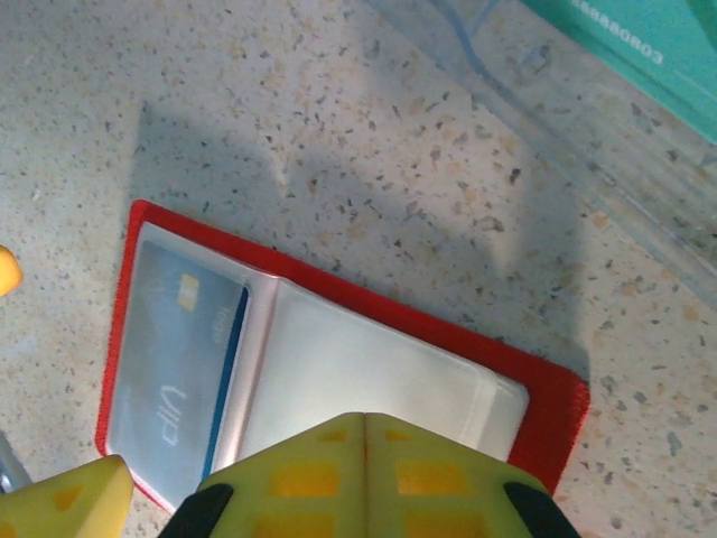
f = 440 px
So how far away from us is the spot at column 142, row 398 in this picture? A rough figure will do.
I'd estimate 0.16 metres.
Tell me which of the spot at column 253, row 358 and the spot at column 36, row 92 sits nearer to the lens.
The spot at column 253, row 358 is closer to the camera.
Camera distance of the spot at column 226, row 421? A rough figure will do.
About 0.14 metres from the camera.
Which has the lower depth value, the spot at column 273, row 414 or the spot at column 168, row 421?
The spot at column 273, row 414, by the look of it.
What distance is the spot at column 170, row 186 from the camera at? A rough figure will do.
Its depth is about 0.16 metres.
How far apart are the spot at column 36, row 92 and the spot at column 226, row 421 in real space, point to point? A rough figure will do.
roughly 0.20 metres
